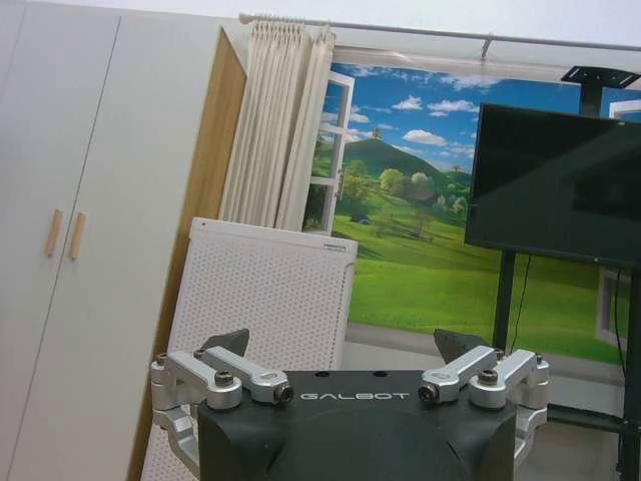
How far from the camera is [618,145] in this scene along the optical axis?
1480 millimetres

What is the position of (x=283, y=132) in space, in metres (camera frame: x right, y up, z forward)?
(-0.166, 0.494, 1.730)

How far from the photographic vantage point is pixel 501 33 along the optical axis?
1865mm

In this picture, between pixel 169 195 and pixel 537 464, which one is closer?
pixel 169 195

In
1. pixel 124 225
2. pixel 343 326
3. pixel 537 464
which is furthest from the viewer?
pixel 537 464

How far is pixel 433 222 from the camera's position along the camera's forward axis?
176.4 centimetres

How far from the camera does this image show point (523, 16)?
1.866 m

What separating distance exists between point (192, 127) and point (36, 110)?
60.8 centimetres

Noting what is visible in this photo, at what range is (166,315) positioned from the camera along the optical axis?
1.338 meters

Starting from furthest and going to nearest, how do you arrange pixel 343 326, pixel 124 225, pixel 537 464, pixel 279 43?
1. pixel 279 43
2. pixel 537 464
3. pixel 124 225
4. pixel 343 326

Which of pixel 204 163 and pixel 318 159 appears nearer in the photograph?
pixel 204 163

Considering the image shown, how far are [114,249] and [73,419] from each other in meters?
0.573

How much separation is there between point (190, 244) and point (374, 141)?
98.7 cm

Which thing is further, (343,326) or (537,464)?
(537,464)

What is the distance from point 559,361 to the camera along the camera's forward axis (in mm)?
1634

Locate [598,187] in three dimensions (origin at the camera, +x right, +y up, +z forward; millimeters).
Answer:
(1039, 216, 1469)

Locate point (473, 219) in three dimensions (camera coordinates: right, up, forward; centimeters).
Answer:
(56.6, 9.5, 147.3)

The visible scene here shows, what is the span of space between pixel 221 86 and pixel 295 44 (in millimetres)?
487

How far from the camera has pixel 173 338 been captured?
1.272m

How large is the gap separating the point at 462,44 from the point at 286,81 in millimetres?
860

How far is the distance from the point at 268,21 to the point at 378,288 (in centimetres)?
133.4

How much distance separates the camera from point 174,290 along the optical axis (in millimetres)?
1362

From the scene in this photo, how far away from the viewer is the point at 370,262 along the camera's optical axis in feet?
5.794
